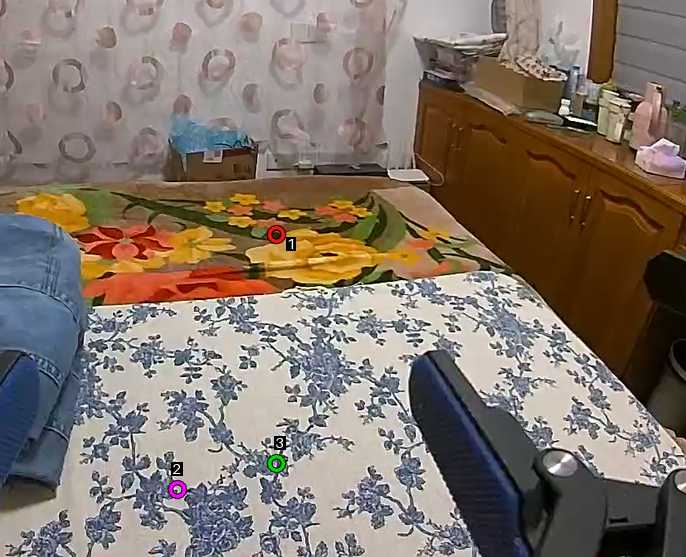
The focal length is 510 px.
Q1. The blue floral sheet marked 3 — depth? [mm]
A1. 356

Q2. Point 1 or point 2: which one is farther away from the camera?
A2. point 1

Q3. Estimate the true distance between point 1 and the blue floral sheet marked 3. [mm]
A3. 950

